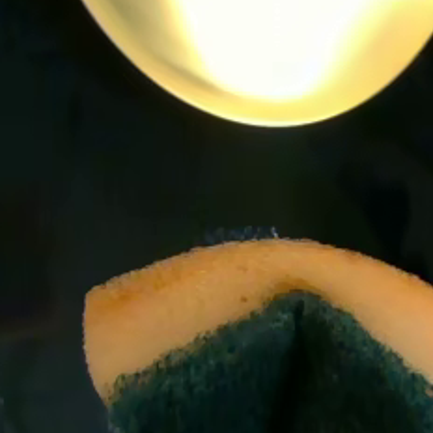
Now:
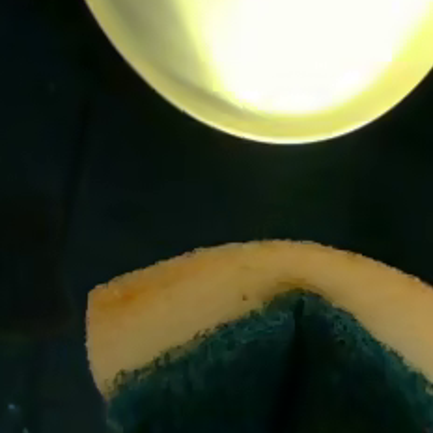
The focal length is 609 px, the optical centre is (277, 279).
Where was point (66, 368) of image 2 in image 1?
[55, 371]
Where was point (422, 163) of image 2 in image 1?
[411, 164]
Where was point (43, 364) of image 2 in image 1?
[32, 367]
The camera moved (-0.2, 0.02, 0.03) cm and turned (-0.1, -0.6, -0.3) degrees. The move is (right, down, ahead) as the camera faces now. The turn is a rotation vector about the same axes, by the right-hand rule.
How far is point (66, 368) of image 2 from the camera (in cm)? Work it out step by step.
Match in image 1: (55, 371)
Lens distortion: small
Corrected for the turn = (55, 371) rotated by (0.1, 0.6, 0.3) degrees = (62, 368)
Disparity in x = 62 - 66 = -4 px, too small to triangulate
Depth by eye ≈ 24.3 cm
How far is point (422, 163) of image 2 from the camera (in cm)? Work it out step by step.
Match in image 1: (411, 164)
Lens distortion: small
Corrected for the turn = (411, 164) rotated by (0.1, 0.6, 0.3) degrees = (418, 163)
Disparity in x = 418 - 422 = -4 px, too small to triangulate
Depth by eye ≈ 31.5 cm
